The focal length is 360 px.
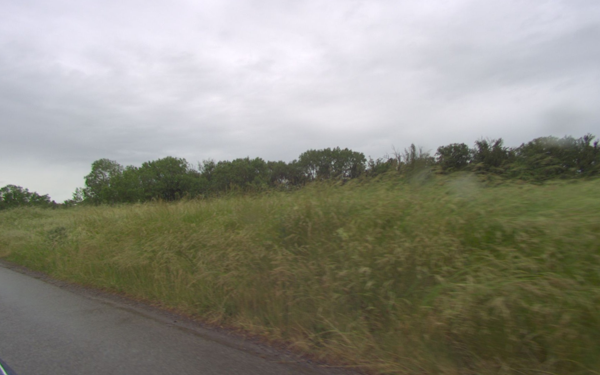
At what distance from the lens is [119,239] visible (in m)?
7.54

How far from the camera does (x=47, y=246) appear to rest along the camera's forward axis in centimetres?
925

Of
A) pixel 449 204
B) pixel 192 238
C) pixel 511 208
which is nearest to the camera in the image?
pixel 511 208

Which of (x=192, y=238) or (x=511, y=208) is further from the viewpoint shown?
(x=192, y=238)

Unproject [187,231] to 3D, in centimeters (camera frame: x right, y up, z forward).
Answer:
(-232, -89, 730)

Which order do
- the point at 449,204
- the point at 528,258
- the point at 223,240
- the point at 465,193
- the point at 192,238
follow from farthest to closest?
the point at 192,238
the point at 223,240
the point at 465,193
the point at 449,204
the point at 528,258

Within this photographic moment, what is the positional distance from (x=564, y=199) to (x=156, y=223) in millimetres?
7295

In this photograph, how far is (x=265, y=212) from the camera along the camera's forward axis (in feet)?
20.6

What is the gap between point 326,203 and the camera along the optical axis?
5609 mm

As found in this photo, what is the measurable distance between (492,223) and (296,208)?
9.69 ft

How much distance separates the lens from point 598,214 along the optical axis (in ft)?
11.6

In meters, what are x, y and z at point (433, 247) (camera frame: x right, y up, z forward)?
(1.41, -0.62, 3.83)

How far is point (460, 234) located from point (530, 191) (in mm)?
1039

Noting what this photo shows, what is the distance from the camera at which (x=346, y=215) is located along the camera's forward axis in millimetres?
5363

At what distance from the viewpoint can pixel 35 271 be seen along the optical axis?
8518mm

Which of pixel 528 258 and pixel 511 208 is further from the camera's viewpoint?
pixel 511 208

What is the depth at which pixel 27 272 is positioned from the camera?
27.7ft

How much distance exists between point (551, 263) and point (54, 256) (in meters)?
10.3

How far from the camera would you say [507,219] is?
12.9ft

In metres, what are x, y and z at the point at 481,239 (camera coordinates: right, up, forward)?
(1.93, -0.54, 3.86)

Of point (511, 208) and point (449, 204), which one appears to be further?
point (449, 204)

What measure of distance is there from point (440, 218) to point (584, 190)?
2.11 meters

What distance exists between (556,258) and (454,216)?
4.49 feet
